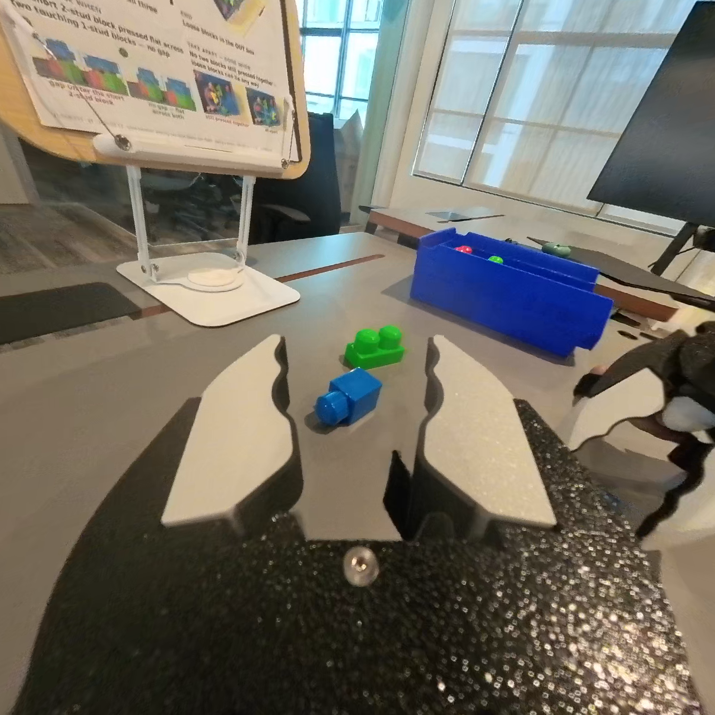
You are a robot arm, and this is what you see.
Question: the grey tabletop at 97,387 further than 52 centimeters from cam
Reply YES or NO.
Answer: NO.

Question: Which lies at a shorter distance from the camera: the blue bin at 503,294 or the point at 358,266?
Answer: blue bin at 503,294

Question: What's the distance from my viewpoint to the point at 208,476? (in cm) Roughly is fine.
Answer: 7

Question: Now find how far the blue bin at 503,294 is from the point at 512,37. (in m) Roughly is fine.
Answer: 4.34

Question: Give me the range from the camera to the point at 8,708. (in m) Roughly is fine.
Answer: 0.12

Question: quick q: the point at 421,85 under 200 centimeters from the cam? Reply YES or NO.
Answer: NO.

